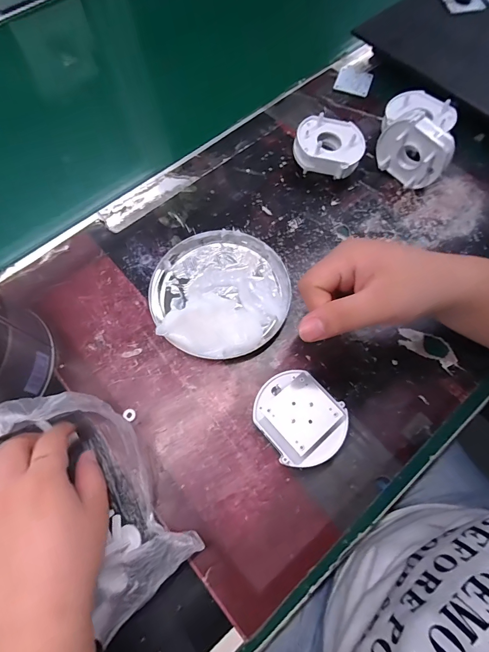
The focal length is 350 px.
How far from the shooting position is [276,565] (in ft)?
0.83

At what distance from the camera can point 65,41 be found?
1.988 ft

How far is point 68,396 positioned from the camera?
0.809 ft

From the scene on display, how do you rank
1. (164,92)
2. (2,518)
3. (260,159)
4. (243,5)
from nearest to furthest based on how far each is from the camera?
1. (2,518)
2. (260,159)
3. (243,5)
4. (164,92)

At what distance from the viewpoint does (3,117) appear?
0.64 meters

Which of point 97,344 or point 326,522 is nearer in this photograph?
point 326,522

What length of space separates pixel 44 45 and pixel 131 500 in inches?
28.95

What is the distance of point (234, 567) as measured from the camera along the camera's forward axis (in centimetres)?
25.4

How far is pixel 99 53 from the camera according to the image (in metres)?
0.67

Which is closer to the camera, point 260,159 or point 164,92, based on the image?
point 260,159

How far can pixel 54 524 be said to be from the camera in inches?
7.88

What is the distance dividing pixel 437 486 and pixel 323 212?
0.37m

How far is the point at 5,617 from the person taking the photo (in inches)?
6.96

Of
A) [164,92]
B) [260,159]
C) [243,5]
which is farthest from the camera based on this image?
[164,92]

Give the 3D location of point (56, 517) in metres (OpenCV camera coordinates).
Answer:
(-0.110, 0.112, 0.203)

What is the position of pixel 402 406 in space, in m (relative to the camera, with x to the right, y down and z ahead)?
(0.133, 0.068, 0.292)

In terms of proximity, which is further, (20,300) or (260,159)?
(260,159)

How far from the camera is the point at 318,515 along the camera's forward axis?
264 mm

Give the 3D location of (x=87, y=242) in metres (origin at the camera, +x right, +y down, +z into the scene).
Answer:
(-0.161, -0.085, 0.357)

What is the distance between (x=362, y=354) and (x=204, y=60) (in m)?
1.02

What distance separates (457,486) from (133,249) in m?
0.48

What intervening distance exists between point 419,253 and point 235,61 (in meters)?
0.95

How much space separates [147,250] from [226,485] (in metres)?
0.23
